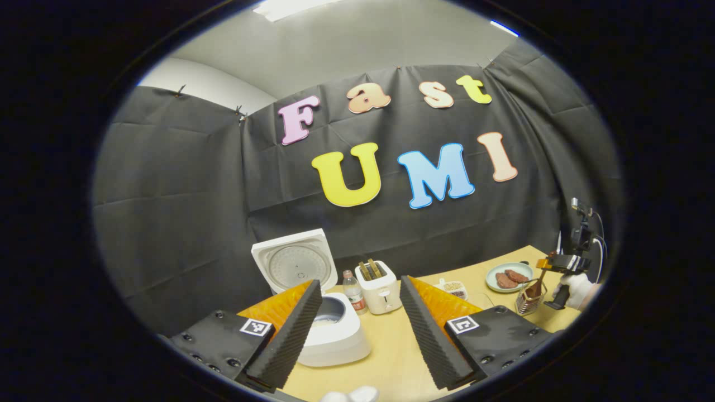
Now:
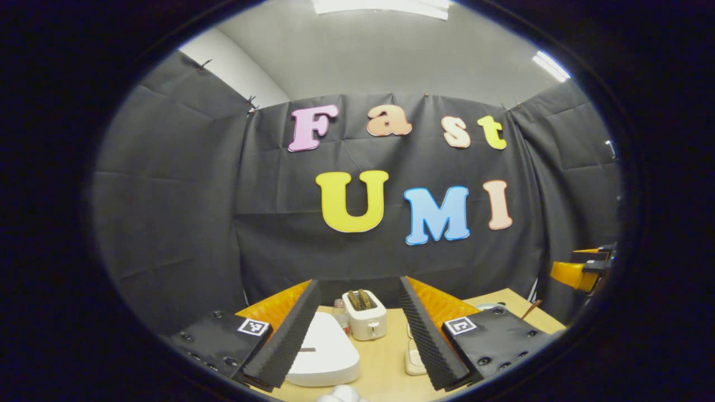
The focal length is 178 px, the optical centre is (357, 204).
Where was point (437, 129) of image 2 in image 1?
[416, 95]
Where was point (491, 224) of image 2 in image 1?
[496, 177]
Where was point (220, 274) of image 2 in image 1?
[243, 268]
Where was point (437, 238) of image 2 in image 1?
[441, 197]
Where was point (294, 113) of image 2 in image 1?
[280, 111]
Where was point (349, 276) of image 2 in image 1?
[362, 250]
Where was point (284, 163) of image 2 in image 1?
[281, 156]
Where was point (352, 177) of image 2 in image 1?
[344, 155]
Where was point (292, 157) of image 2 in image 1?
[287, 150]
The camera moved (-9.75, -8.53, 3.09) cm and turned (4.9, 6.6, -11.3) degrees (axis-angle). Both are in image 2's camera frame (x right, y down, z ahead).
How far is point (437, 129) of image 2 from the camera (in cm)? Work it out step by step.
Match in image 1: (416, 95)
Lens distortion: too large to triangulate
Estimated depth ~ 90.5 cm
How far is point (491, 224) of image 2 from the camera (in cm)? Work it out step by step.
Match in image 1: (496, 177)
Lens distortion: too large to triangulate
Estimated depth ~ 81.4 cm
